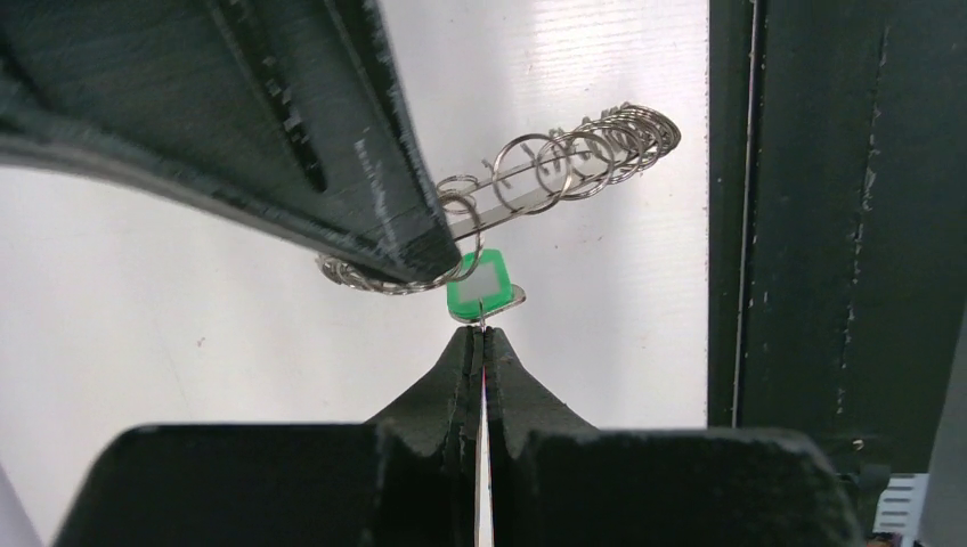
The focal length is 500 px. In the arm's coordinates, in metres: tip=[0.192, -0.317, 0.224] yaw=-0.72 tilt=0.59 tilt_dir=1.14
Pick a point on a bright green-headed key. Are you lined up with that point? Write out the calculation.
Bright green-headed key: pixel (485, 291)
Spot straight below the gripper: (544, 215)
Offset right in the image ~ -0.004 m
Offset up in the image ~ 0.009 m, after correcting for the viewing angle (in raw pixels, the point is below the landing spot)
Image right, in the arm's axes = (cos(yaw), sin(yaw)) = (cos(-0.72), sin(-0.72)) = (0.752, -0.659)
Image up, in the arm's axes = (-sin(yaw), cos(yaw)) = (0.659, 0.752)
Move = offset right * image right + offset up * image up = -0.004 * (0.752, -0.659) + 0.009 * (0.659, 0.752) = (0.003, 0.009) m
Goal = tip + move = (0.192, -0.317) + (0.003, 0.009) = (0.195, -0.308) m
Distance to move = sqrt(0.003**2 + 0.009**2) = 0.009 m
Lined up (within 0.02 m)? 0.009 < 0.02, so yes
